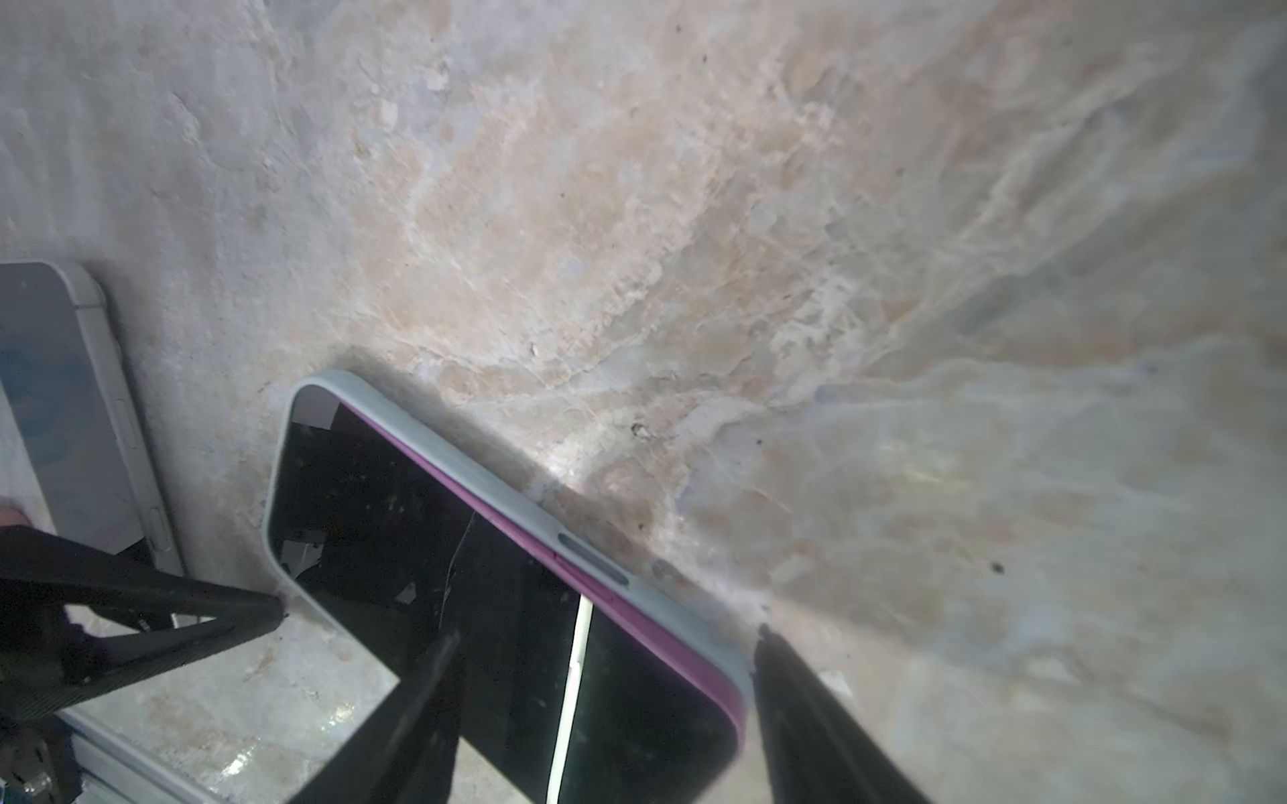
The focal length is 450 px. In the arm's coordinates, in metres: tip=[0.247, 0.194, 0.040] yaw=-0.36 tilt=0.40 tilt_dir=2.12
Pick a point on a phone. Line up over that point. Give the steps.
Phone: at (605, 685)
Spot straight below the gripper: (624, 614)
Error right in the picture ≈ -0.004 m
Error up in the picture ≈ -0.020 m
Picture right, in the arm's axes = (cos(yaw), sin(yaw)) = (cos(-0.36), sin(-0.36)) = (0.936, -0.352)
Picture up, in the arm's axes = (-sin(yaw), cos(yaw)) = (0.352, 0.936)
Move = error right × picture right + error up × picture up = -0.004 × (0.936, -0.352) + (-0.020) × (0.352, 0.936) = (-0.011, -0.017) m
New position = tip + move = (0.247, 0.194) + (-0.011, -0.017) = (0.236, 0.177) m
Length of the move = √((-0.011)² + (-0.017)²) = 0.02025 m
Lined up to begin with (within 0.02 m)? 0.02025 ≥ 0.02, so no
